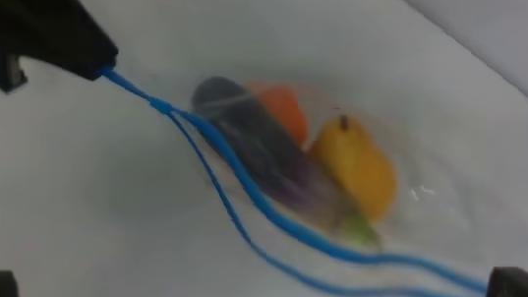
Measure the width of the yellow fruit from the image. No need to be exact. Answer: 42 millimetres.
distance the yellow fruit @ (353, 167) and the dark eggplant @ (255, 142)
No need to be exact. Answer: 75 millimetres.
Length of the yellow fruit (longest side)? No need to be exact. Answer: 84 millimetres.
